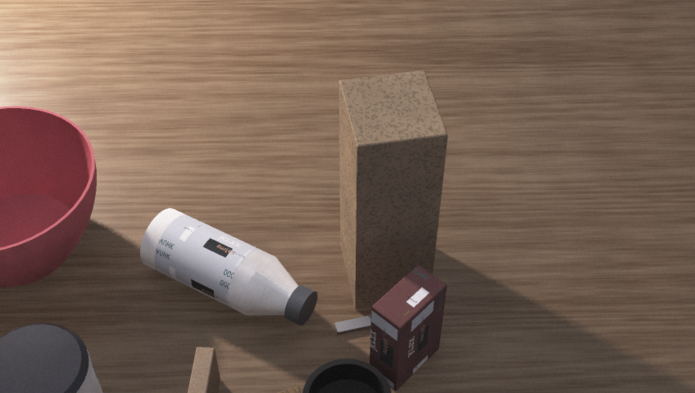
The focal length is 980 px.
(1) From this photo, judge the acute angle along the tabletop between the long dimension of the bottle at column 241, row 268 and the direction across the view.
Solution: 30°
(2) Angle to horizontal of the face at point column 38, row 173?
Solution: 62°
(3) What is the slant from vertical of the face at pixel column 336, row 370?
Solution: 1°
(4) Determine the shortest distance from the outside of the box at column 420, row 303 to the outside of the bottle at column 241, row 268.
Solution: 2.5 inches
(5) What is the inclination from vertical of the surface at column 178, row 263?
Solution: 31°
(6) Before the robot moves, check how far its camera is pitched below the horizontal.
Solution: 48°
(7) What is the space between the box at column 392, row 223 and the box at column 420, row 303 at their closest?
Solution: 1.1 inches
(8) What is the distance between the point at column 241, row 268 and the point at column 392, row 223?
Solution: 5.1 inches
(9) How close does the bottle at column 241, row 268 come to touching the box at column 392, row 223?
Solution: 1.2 inches
